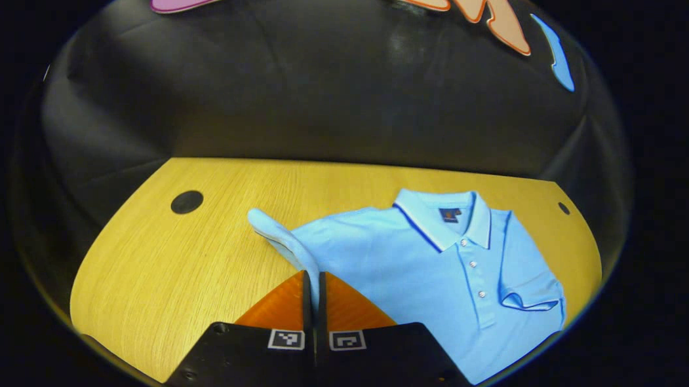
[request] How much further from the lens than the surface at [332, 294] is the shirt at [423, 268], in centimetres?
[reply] The shirt at [423, 268] is 9.1 centimeters farther back.
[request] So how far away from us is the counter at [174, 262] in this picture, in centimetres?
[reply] 15.4 centimeters.
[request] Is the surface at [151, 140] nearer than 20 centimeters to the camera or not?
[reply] no
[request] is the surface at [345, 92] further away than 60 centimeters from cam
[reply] no
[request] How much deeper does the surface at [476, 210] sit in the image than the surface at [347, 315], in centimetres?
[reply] Around 18.3 centimeters deeper.
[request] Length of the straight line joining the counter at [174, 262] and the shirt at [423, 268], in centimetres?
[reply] approx 26.3 centimeters
